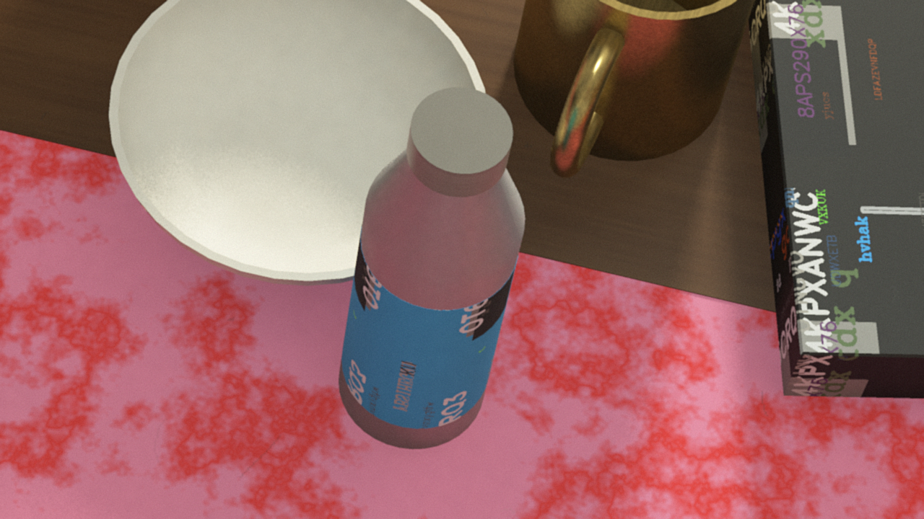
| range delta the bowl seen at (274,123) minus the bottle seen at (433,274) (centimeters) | 14.9 |
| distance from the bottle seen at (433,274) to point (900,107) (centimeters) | 22.6 |
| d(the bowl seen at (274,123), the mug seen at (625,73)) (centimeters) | 12.5 |
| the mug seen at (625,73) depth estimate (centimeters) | 106.4 |
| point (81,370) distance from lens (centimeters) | 104.6 |
